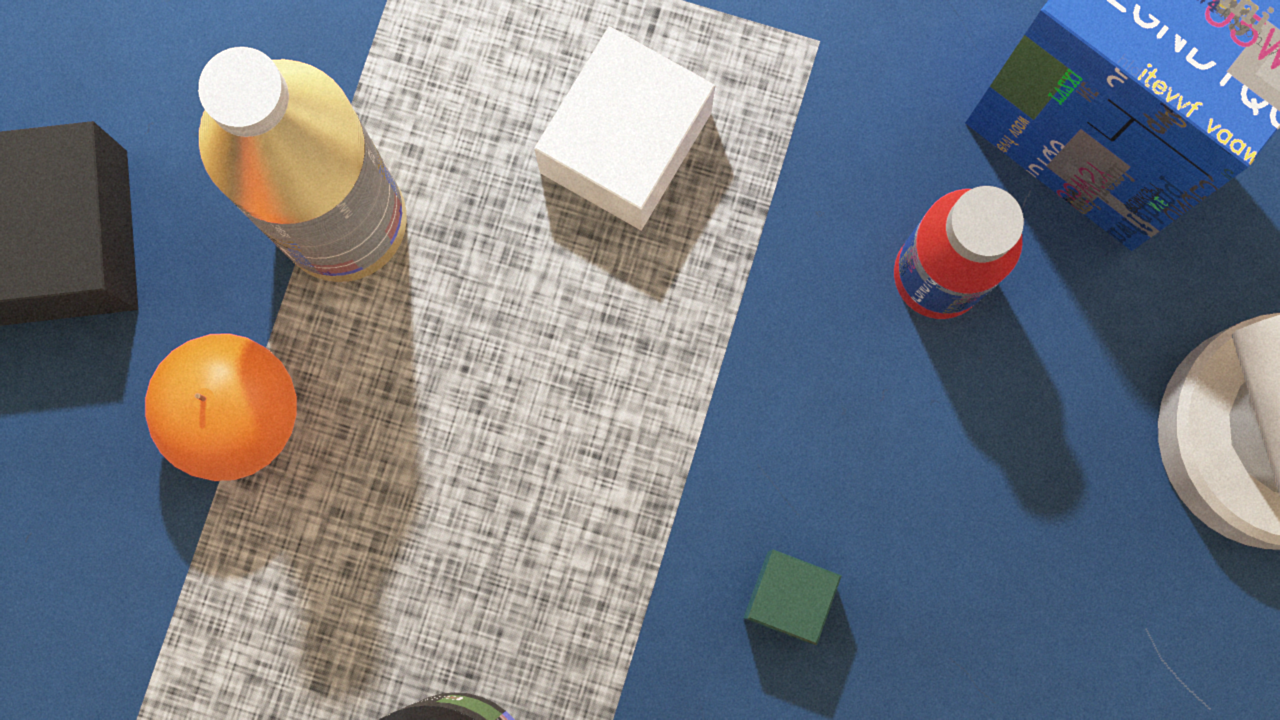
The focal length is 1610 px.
* **depth to the box seen at column 1137, row 104:** 652 mm
* **line length the spot at pixel column 226, row 467 to the cube seen at column 792, row 597:** 260 mm
* **the bottle seen at column 959, row 251 depth from viewpoint:** 682 mm
* **3D dist the bottle seen at column 959, row 251 to the box seen at column 1137, row 104:** 93 mm
* **range to the spot at pixel column 1252, row 398:** 681 mm
* **the cube seen at column 792, row 597 camera depth:** 725 mm
